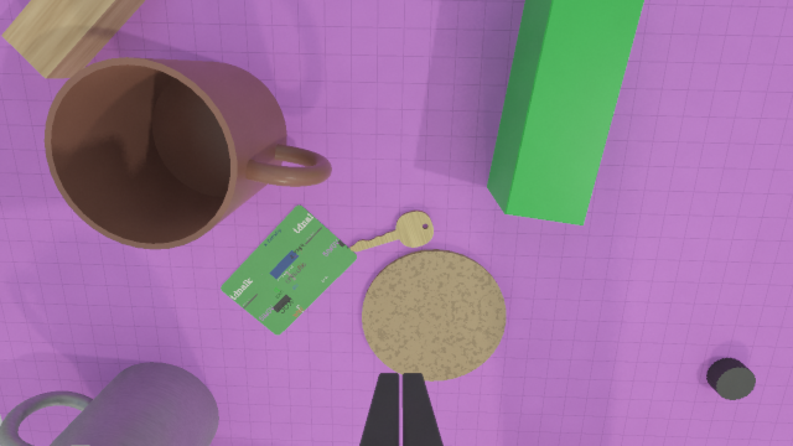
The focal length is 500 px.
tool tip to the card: 18.9 cm
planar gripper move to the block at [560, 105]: 7.9 cm right, 8.5 cm up
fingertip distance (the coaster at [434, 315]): 17.7 cm
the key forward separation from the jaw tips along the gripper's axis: 16.6 cm
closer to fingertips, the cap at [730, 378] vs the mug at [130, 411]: the mug
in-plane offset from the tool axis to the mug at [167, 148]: 14.7 cm left, 5.3 cm up
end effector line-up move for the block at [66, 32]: 18.5 cm left, 12.0 cm up
